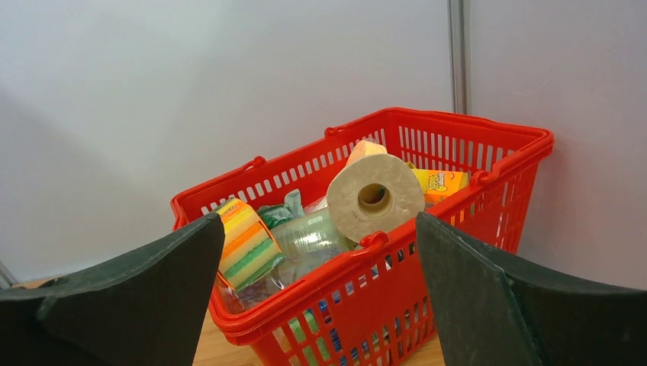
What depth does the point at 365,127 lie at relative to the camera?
626mm

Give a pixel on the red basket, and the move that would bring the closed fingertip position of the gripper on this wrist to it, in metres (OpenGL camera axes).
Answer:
(343, 263), offset (0.025, -0.050, -0.122)

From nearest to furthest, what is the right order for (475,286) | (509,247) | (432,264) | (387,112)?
1. (475,286)
2. (432,264)
3. (509,247)
4. (387,112)

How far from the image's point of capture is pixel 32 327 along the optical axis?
0.176 feet

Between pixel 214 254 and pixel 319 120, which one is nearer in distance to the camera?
pixel 214 254

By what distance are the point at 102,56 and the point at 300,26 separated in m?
0.40

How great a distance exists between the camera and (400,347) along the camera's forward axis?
409 mm

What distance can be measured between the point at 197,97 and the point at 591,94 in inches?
25.33

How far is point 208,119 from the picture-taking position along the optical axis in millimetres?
696

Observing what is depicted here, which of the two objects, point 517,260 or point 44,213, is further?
point 44,213

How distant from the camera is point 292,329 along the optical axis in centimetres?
29.1

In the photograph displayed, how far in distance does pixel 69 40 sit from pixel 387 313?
2.438 ft

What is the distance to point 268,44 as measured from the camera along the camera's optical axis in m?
0.64

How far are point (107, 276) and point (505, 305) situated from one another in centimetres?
9.5

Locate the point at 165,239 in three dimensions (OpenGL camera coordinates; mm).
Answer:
(-52, -20, -109)

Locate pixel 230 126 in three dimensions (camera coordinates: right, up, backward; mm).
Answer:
(-194, 117, -704)

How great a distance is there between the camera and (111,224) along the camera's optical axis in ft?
2.62

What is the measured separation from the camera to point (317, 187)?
1.979ft
